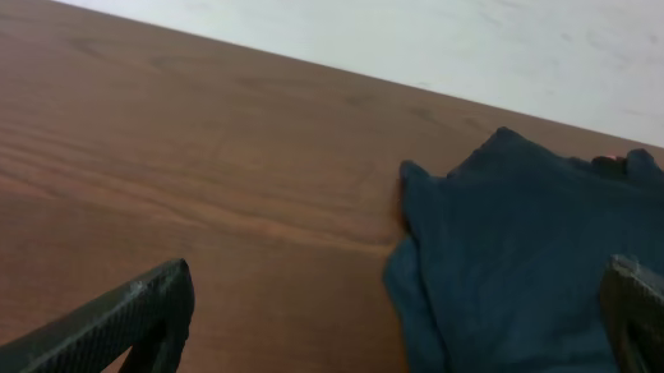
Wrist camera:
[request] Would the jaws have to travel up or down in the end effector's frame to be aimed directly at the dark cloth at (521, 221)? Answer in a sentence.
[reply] Move the gripper down.
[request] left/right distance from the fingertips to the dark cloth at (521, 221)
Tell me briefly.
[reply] Maybe 96 mm right.
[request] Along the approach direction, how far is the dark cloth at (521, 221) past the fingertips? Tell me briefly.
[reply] About 188 mm along the axis.
